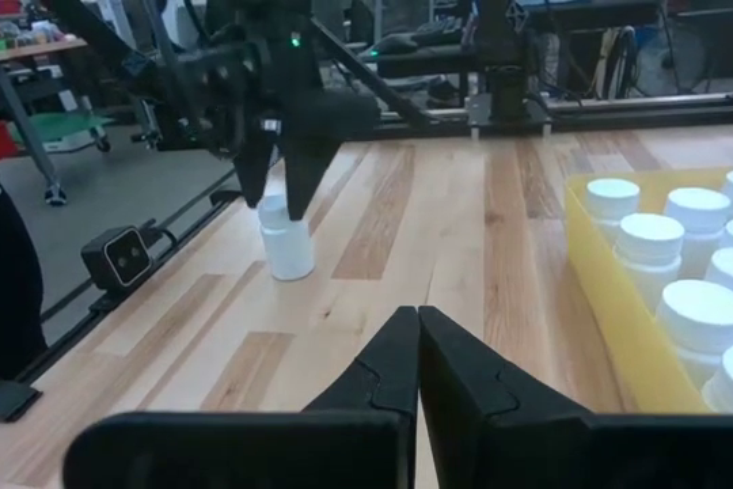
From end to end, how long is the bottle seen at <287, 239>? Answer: Around 7.6 centimeters
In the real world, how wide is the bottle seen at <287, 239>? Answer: Around 4.0 centimeters
